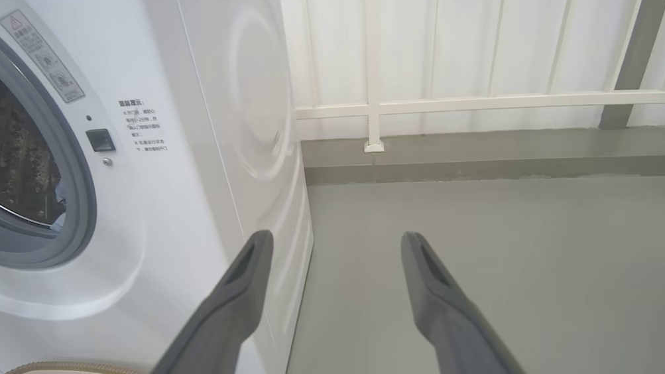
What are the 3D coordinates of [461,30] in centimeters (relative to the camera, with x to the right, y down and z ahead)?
(42.4, -51.5, 111.2)

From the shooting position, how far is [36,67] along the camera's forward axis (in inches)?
11.23

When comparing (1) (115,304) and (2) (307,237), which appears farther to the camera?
(2) (307,237)

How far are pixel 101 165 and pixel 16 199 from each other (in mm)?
343

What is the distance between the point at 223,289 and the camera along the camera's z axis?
0.084 m

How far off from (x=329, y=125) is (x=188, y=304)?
1020 mm

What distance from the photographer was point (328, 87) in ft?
4.011

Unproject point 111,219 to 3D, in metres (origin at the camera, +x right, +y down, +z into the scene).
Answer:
(-0.252, 0.036, 0.360)

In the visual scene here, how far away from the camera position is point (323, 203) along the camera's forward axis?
1090mm

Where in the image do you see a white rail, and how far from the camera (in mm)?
(500,99), 1145 mm

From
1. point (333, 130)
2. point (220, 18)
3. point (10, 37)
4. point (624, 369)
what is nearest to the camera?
point (10, 37)

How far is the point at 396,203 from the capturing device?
1.046 meters

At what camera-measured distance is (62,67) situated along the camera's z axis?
283mm

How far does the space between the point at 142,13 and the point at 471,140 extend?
4.036ft

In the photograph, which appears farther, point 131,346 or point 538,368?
point 538,368

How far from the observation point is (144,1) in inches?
9.59

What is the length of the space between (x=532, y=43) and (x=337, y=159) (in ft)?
2.444

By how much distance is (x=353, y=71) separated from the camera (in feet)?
3.910
